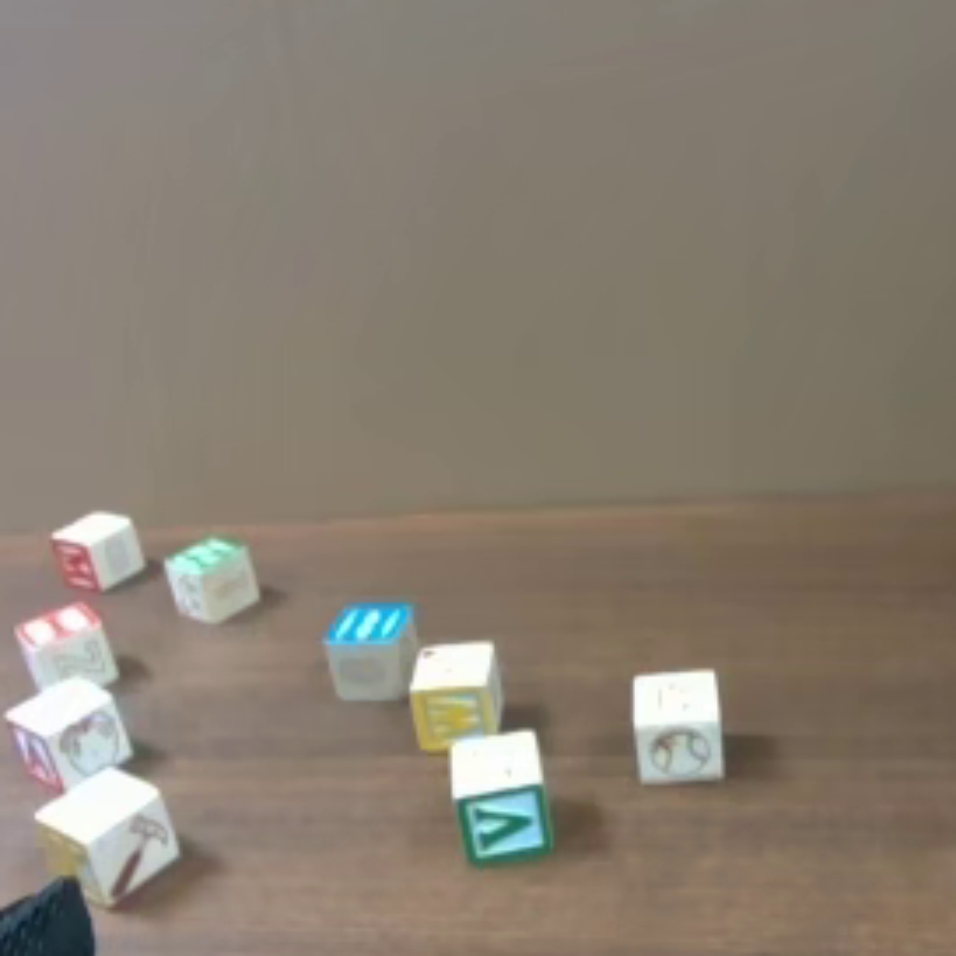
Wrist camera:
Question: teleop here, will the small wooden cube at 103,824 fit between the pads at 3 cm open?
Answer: No

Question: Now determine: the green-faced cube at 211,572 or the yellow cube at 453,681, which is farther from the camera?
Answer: green-faced cube

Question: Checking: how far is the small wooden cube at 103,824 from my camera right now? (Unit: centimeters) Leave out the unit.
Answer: 36.8

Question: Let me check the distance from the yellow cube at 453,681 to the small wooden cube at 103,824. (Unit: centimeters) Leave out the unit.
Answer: 12.7

